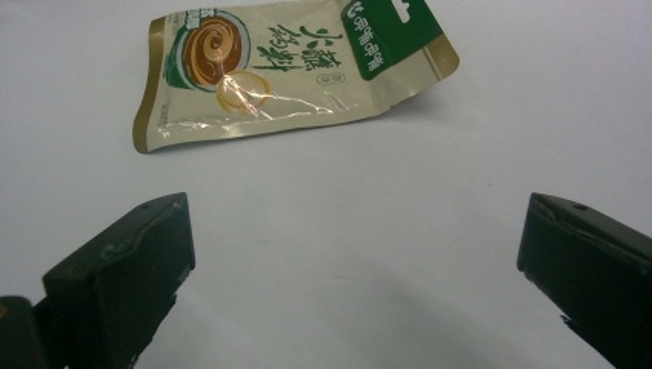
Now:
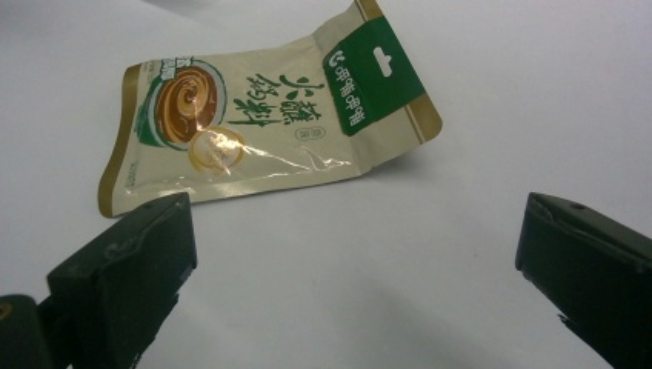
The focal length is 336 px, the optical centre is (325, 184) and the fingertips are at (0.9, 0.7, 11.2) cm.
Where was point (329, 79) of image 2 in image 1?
[348, 30]
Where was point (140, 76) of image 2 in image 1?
[165, 27]
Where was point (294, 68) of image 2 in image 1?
[313, 20]
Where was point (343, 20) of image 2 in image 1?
out of view
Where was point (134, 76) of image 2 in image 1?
[159, 27]
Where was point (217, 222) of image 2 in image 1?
[246, 156]
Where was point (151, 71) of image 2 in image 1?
[176, 22]
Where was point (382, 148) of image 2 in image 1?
[400, 88]
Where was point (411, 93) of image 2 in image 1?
[428, 35]
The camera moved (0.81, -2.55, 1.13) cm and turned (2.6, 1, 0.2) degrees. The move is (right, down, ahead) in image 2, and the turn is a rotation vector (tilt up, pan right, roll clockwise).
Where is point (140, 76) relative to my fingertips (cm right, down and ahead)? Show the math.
In image 1: (165, 27)
Lens distortion: small
With the camera's turn undone = (165, 27) rotated by (-2.6, -1, -0.2) degrees = (160, 45)
Disparity in y = 45 - 76 = -31 px
Pixels from centre = 45 - 184 = -139 px
Depth = (focal length * move down - pixels from centre * move ahead) / disparity = (336 * (-2.55) - (-139) * 1.13) / (-31) = (-856.8 - (-157.07)) / (-31) = -699.73 / (-31) = 22.6 cm
Right of the camera = (x - centre x) * depth / focal length = (140 - 325) * 22.6 / 336 = -12.4 cm
Down from the camera = (y - centre y) * depth / focal length = (76 - 184) * 22.6 / 336 = -7.3 cm
From the fingertips = (right, down, depth) - fingertips = (-12.4, -7.3, 22.6) - (0.9, 0.7, 11.2) = (-13.3, -8.0, 11.4) cm
Between the fingers? no
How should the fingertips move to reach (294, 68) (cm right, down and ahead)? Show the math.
In image 1: (313, 20)
Lens distortion: small
With the camera's turn undone = (313, 20) rotated by (-2.6, -1, -0.2) degrees = (307, 38)
Disparity in y = 38 - 68 = -30 px
Pixels from centre = 38 - 184 = -146 px
Depth = (focal length * move down - pixels from centre * move ahead) / disparity = (336 * (-2.55) - (-146) * 1.13) / (-30) = (-856.8 - (-164.98)) / (-30) = -691.82 / (-30) = 23.1 cm
Right of the camera = (x - centre x) * depth / focal length = (294 - 325) * 23.1 / 336 = -2.1 cm
Down from the camera = (y - centre y) * depth / focal length = (68 - 184) * 23.1 / 336 = -8.0 cm
From the fingertips = (right, down, depth) - fingertips = (-2.1, -8.0, 23.1) - (0.9, 0.7, 11.2) = (-3.0, -8.7, 11.9) cm
Between the fingers? no
